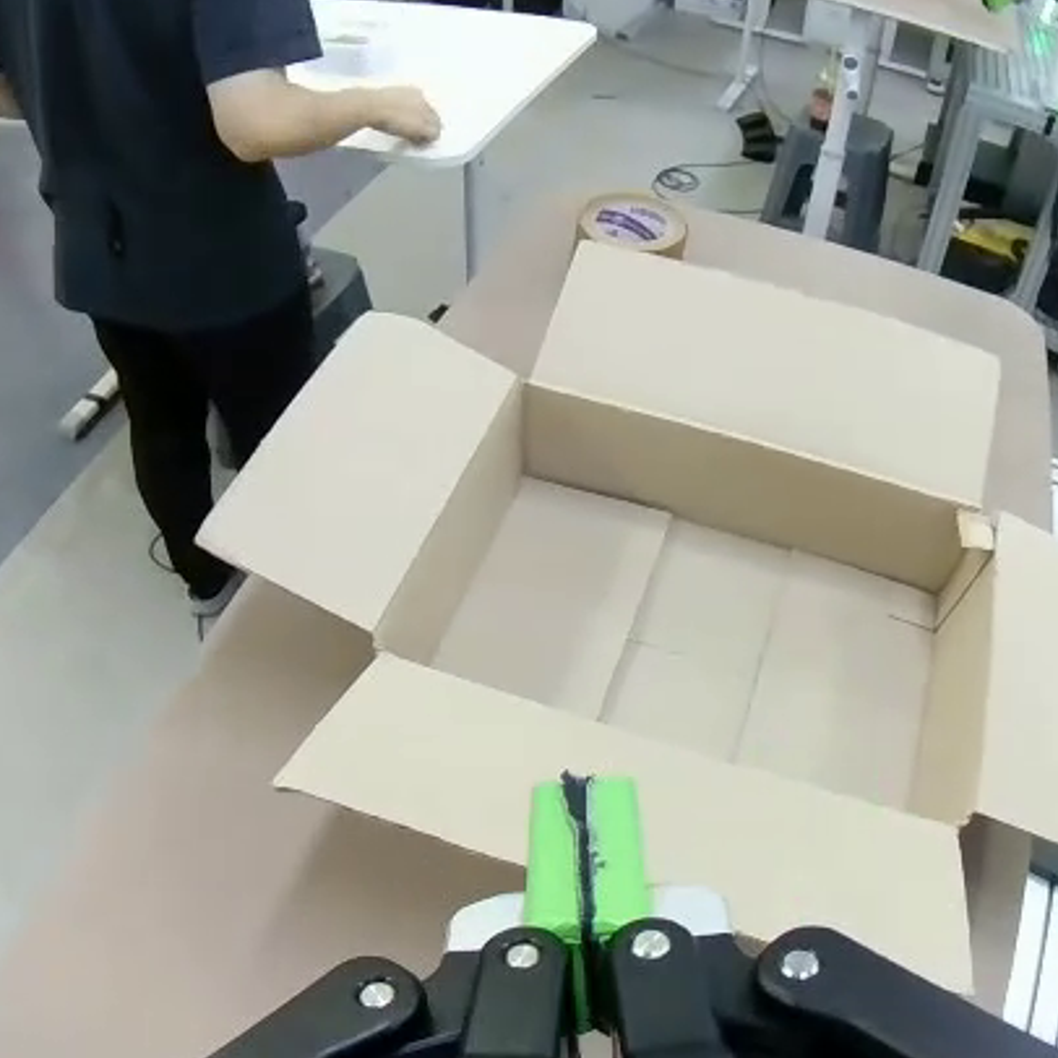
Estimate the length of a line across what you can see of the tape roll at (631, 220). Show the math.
Physical span ~ 10.9 cm
Edges: (582, 212), (687, 233)
Span in pixels = sqrt((687 - 582)**2 + (233 - 212)**2) = 107 px
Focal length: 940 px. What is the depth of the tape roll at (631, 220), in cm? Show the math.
Distance = focal length * physical span / span in pixels = 940 * 10.9 / 107 = 95.8 cm
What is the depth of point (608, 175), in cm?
280.2
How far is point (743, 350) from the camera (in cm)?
68.3
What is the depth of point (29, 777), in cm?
149.0
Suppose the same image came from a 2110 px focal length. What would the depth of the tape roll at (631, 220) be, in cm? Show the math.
Distance = focal length * physical span / span in pixels = 2110 * 10.9 / 107 = 214.9 cm
